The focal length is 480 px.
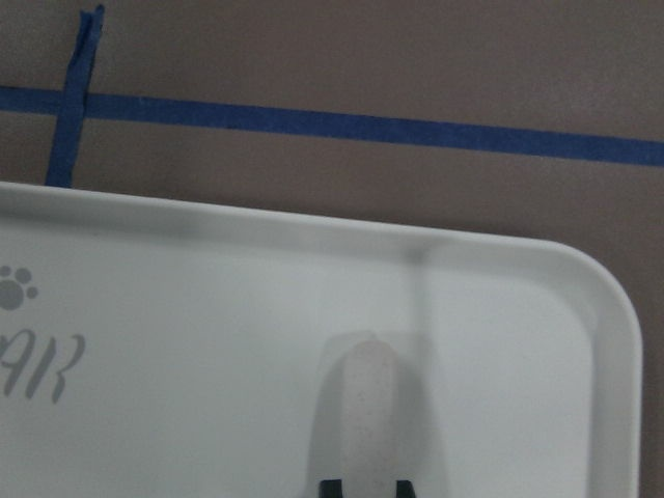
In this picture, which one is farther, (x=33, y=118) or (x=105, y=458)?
(x=33, y=118)

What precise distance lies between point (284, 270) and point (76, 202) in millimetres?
77

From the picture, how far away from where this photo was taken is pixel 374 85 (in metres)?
0.184

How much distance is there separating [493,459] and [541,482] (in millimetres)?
17

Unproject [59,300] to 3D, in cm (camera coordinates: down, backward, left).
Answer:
(1.7, -17.0, 9.6)

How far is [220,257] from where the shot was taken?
0.172 m

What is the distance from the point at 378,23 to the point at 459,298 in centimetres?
11.1

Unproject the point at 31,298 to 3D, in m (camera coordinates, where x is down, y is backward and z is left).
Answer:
(0.016, -0.170, 0.106)

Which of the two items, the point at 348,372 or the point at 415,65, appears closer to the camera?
the point at 348,372

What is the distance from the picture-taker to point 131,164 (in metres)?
0.180

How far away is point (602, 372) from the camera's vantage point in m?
0.162

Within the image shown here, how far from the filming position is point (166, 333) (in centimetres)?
16.7

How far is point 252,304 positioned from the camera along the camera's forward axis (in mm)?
169

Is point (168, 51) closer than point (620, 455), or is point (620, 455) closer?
point (620, 455)

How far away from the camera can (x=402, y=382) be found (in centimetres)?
16.4

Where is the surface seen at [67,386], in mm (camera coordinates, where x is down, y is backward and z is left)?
(46, -165, 90)

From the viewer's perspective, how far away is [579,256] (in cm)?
16.2

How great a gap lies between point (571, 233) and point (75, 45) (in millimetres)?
201

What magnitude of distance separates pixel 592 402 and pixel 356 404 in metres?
0.080

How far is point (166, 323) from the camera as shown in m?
0.168

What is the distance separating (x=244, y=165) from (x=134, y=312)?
0.215ft
